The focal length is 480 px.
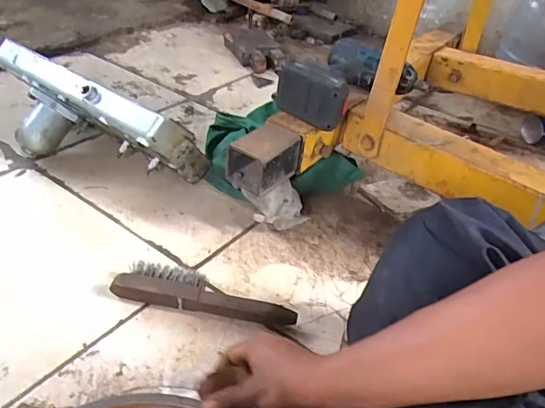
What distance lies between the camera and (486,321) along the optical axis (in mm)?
341

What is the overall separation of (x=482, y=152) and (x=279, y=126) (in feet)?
0.998

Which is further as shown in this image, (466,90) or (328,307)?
(466,90)

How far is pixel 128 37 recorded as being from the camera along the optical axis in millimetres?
1366

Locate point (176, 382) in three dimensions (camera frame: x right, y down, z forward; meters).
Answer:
(-0.109, 0.202, 0.546)

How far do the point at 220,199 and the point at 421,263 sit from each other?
1.479ft

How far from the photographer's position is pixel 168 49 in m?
1.338

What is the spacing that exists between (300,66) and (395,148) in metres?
0.194

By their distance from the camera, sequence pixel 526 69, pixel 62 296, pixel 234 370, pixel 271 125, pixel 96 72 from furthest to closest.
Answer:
pixel 96 72 > pixel 526 69 > pixel 271 125 > pixel 62 296 > pixel 234 370

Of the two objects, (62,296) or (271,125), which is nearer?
(62,296)

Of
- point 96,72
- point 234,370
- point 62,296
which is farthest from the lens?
point 96,72

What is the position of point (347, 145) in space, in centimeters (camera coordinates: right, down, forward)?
(12.9, -10.0, 82.5)

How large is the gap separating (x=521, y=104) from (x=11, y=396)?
1050mm

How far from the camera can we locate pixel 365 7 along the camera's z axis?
1660 millimetres

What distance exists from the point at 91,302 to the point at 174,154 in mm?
264

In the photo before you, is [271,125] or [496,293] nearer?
[496,293]

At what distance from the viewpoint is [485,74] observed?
1029mm

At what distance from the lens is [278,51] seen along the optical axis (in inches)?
51.48

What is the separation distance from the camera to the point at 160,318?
0.617m

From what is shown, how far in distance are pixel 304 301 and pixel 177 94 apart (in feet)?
2.208

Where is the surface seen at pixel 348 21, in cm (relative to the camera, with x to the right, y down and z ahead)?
(26.8, -64.6, 170.6)

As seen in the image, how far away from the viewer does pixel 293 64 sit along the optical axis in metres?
0.712

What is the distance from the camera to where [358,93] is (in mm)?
838
